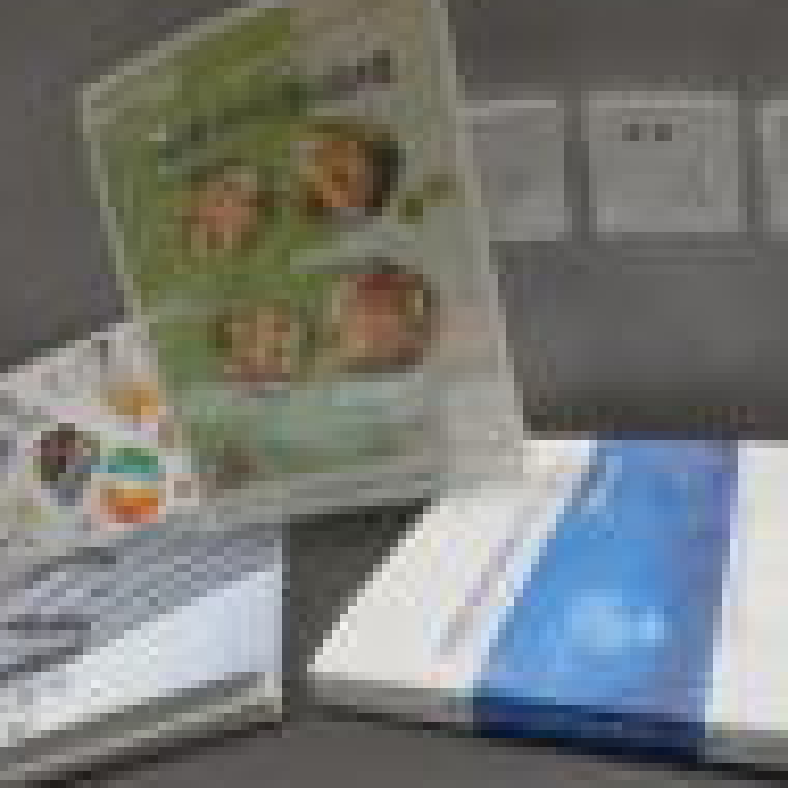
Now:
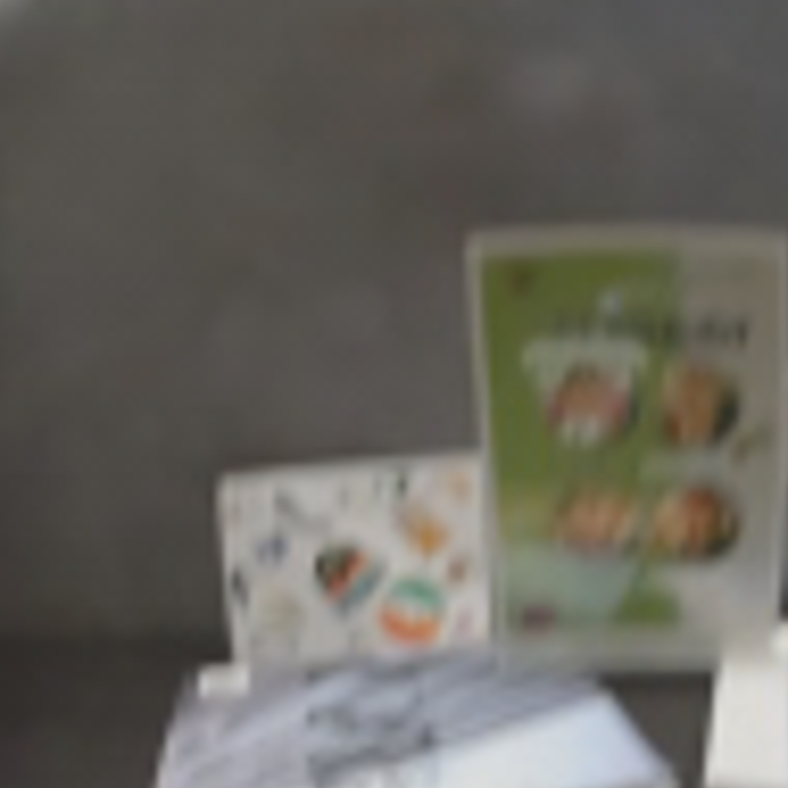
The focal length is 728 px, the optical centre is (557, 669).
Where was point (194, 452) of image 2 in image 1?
out of view
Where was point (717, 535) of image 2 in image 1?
[410, 326]
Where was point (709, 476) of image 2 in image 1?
[379, 255]
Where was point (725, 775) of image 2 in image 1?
[339, 659]
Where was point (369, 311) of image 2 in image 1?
[56, 189]
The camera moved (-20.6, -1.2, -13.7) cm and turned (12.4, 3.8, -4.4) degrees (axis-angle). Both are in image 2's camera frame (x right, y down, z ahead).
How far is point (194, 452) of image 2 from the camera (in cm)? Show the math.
Same point in image 1: out of view, so can't triangulate
Depth ≈ 55.3 cm
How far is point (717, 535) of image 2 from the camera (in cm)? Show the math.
Same point in image 1: (410, 326)
Lens distortion: too large to triangulate
Depth ≈ 51.0 cm
